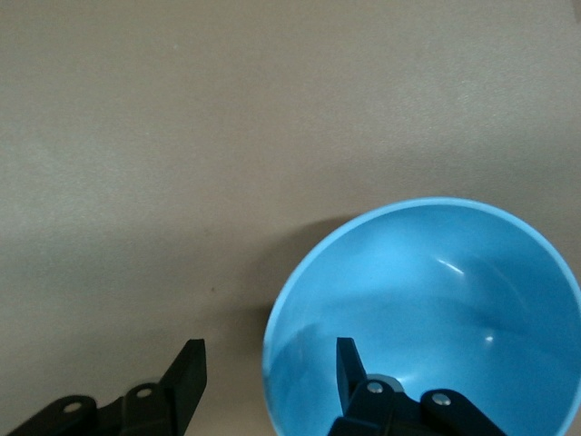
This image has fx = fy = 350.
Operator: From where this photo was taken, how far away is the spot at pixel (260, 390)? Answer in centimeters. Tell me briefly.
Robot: The range from the camera to the spot at pixel (260, 390) is 19.5 centimeters.
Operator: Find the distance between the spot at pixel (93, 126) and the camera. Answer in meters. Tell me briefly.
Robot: The spot at pixel (93, 126) is at a depth of 0.177 meters.
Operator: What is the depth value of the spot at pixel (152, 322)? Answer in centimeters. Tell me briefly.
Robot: The spot at pixel (152, 322) is at a depth of 18.8 centimeters.
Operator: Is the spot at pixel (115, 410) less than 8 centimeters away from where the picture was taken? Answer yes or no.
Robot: No.
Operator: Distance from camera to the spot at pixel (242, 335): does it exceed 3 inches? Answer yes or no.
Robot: Yes.
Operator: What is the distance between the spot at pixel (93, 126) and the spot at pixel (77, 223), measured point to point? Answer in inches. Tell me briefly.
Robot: Straight-line distance, the spot at pixel (93, 126) to the spot at pixel (77, 223): 2.0 inches.
